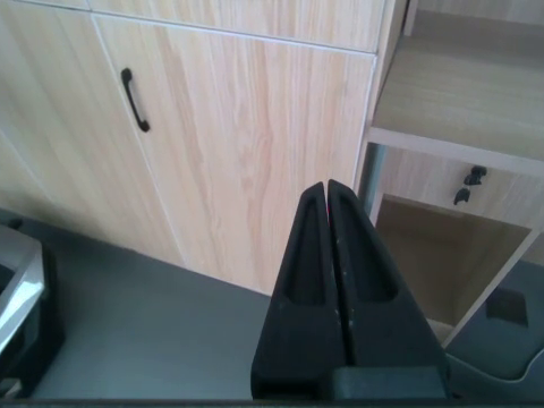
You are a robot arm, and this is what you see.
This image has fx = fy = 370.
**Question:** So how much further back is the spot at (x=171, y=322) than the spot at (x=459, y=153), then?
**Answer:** Around 19.4 inches

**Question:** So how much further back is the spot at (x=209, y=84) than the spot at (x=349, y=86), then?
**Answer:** Around 3.0 inches

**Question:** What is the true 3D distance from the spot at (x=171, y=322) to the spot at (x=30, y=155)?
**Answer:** Around 21.2 inches

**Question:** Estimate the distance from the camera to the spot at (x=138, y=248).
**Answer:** Around 41.1 inches

